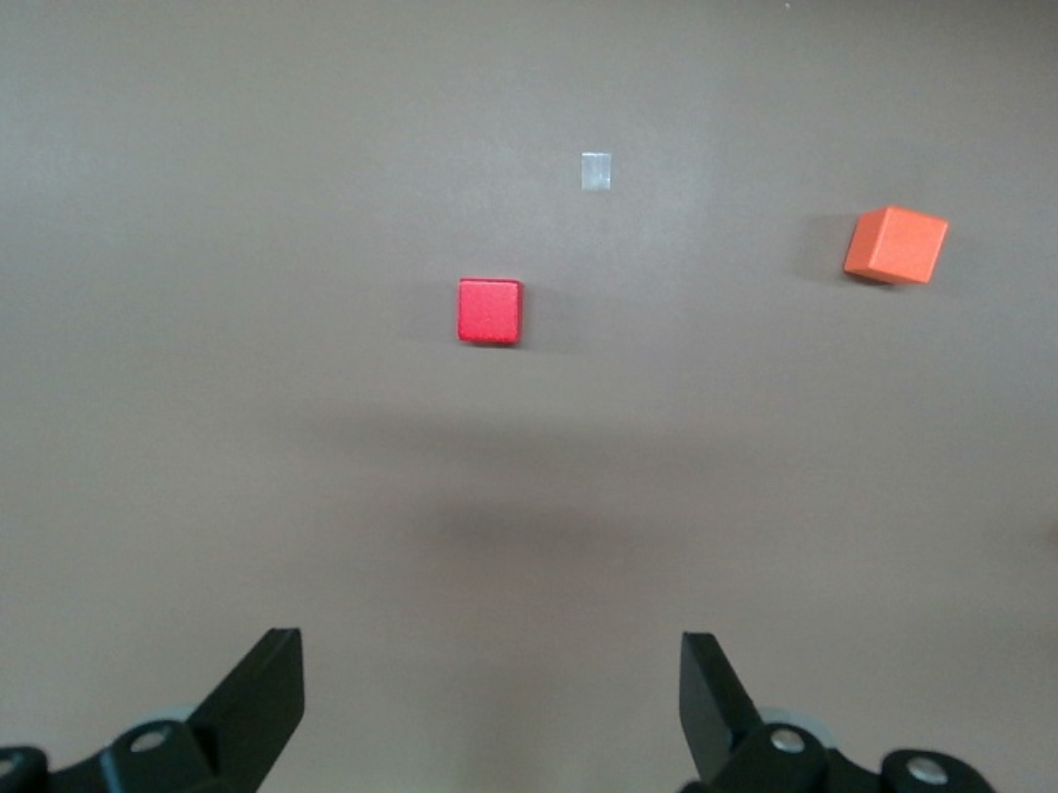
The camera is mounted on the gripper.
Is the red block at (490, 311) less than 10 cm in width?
yep

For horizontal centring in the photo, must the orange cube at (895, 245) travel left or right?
left

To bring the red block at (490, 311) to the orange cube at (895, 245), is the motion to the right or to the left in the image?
right

